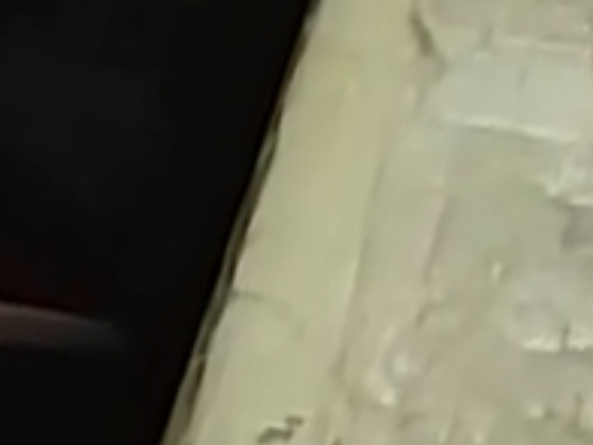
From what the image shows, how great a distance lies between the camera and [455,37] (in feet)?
1.844

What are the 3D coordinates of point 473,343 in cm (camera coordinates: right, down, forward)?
(4.1, 2.8, 46.8)

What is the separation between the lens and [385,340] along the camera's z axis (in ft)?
1.511

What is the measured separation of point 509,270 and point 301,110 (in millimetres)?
79

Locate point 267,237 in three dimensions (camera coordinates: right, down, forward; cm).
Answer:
(-0.7, 0.4, 48.4)

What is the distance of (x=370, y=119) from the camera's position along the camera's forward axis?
53.1 cm

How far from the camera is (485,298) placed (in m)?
0.483

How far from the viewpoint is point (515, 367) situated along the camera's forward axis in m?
0.466

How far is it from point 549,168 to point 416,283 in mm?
63

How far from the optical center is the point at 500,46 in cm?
56.1

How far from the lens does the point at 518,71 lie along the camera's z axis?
21.76 inches

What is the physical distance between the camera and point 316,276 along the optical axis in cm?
47.4

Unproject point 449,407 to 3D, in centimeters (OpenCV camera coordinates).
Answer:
(3.4, 4.1, 45.1)

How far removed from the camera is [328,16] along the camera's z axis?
1.857 feet

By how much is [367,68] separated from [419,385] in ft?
0.399
